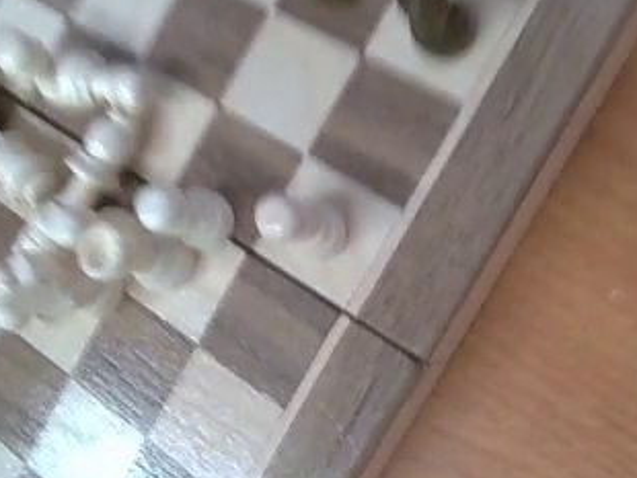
What's the distance to point column 278, row 210 from the camera position? A rough figure will do. 182 mm
How far into the scene is point column 358, row 230, counting from the camera? A rough figure will do. 202 mm
If you stretched a string from point column 15, row 179 straight to point column 522, row 167, how long would it be? A rough figure will do. 138 mm
